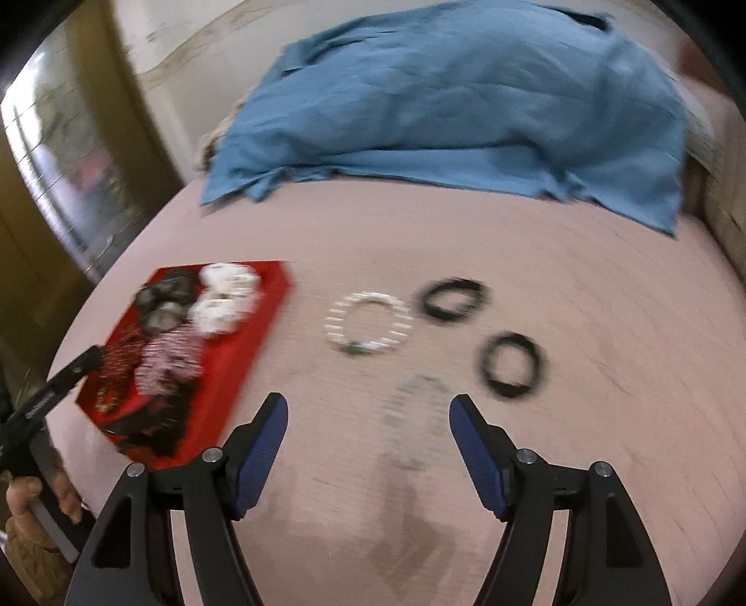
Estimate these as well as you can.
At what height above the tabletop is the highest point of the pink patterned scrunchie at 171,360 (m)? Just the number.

0.042

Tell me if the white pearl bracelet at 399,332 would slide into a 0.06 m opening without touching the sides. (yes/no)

No.

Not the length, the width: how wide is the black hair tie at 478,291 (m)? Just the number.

0.059

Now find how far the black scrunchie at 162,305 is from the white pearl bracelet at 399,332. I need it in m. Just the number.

0.270

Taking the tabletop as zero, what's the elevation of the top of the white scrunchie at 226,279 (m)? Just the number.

0.052

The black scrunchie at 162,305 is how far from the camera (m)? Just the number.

0.273

